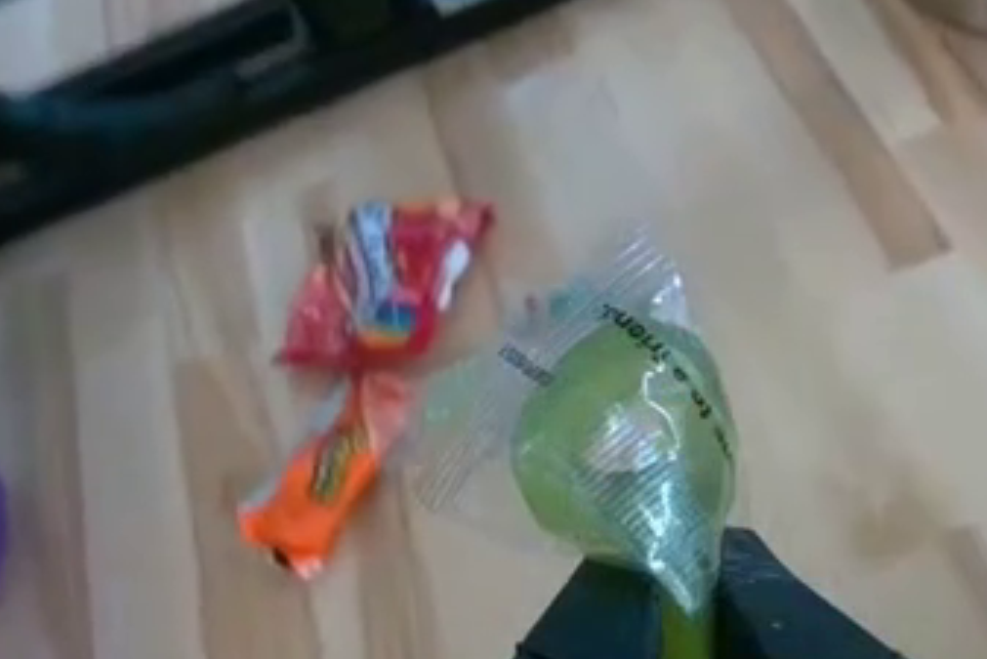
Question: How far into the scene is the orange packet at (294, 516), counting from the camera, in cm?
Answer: 34.2

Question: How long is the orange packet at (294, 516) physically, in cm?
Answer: 7.6

